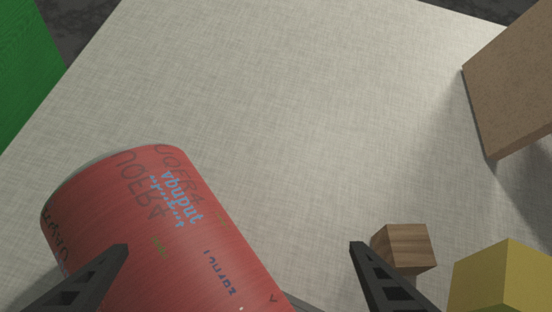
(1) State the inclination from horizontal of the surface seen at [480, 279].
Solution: approx. 90°
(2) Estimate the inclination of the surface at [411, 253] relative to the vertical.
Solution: approx. 90°
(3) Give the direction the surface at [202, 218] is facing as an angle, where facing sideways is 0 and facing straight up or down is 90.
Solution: approx. 54°
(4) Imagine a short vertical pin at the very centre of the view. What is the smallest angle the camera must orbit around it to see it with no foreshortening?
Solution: approx. 59°
